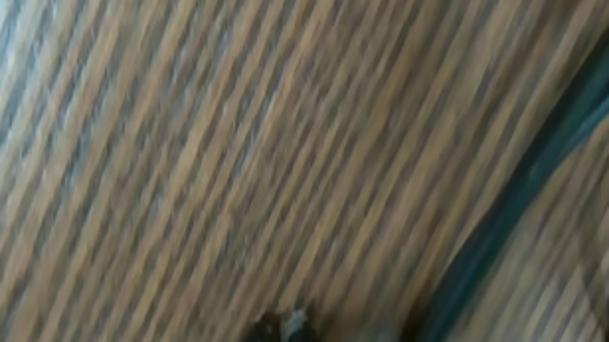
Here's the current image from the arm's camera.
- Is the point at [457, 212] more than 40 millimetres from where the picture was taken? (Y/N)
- Y
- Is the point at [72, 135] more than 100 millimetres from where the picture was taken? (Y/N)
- N
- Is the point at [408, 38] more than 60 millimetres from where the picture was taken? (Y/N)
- Y
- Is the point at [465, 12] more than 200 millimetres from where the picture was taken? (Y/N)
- N
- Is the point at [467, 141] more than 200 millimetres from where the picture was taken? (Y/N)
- N
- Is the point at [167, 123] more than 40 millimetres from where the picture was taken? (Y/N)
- Y
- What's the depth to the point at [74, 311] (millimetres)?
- 90 millimetres
